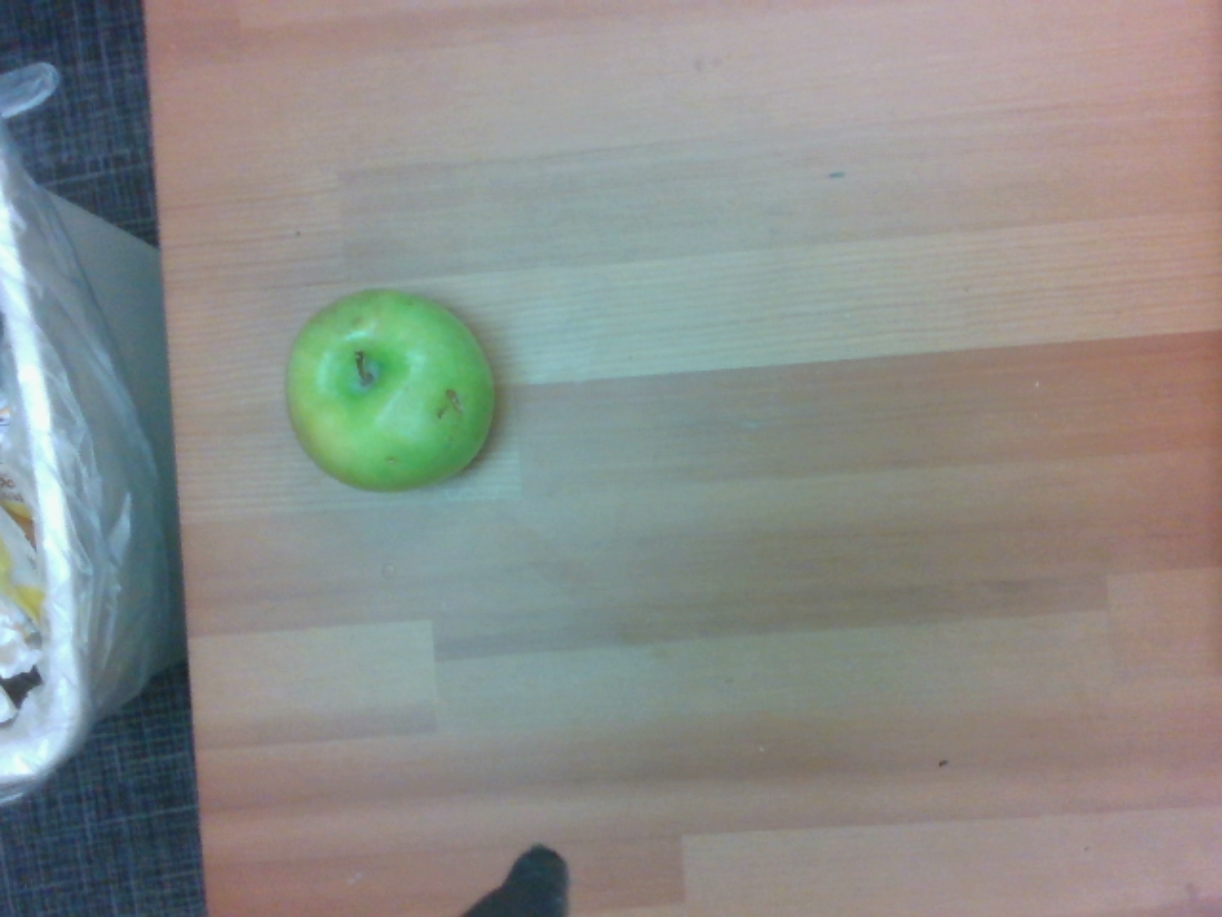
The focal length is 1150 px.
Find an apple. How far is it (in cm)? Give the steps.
Position in the image: (390, 390)
Endpoints: (287, 389), (493, 389)
Size in pixels = 493 - 287 = 206 px
Real size ≈ 6.5 cm
Depth = focal length · real size / size in pixels = 1150 · 6.5 / 206 = 36.3 cm
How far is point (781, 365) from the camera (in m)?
0.400
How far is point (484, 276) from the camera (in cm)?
40.3
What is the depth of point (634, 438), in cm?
40.1
